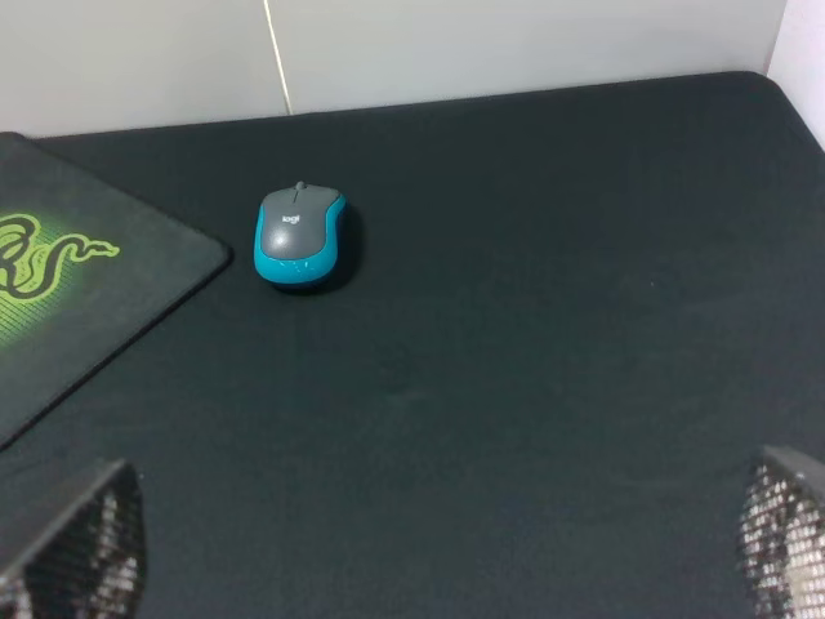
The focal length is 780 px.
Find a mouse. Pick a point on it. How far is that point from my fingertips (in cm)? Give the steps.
Where the fingertips would meet: at (431, 506), depth: about 12.0 cm
Mouse: at (299, 218), depth: about 50.1 cm
Forward = object depth - fingertip depth = 50.1 - 12.0 = 38.1 cm
Right of the fingertips: about -7.6 cm
Down from the fingertips: about -8.9 cm
Straight-line distance = sqrt(forward^2 + right^2 + down^2) = sqrt(38.1^2 + (-7.6)^2 + (-8.9)^2) = 39.9 cm
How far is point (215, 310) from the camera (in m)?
0.502
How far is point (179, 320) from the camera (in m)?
0.498
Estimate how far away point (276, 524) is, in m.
0.395
